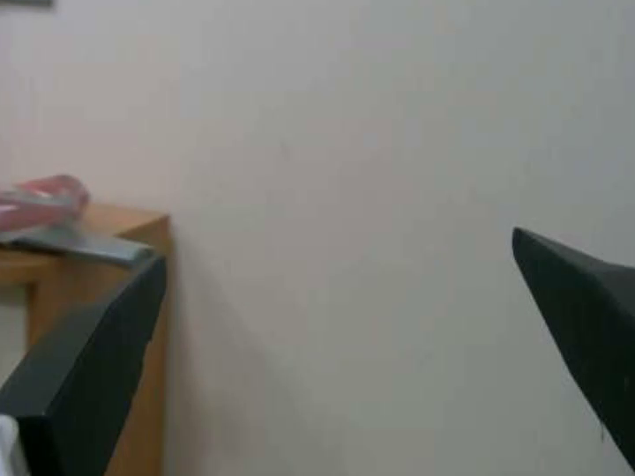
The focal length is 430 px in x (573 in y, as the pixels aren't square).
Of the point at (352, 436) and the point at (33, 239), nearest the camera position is the point at (33, 239).
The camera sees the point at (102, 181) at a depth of 708 millimeters.
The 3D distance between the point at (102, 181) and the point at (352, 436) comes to 531 millimeters.
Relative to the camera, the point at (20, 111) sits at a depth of 699 millimeters.
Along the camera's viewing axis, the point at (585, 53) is 649 millimeters out.
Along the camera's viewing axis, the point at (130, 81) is 687 millimeters out.
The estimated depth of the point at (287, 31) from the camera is 668 millimeters.
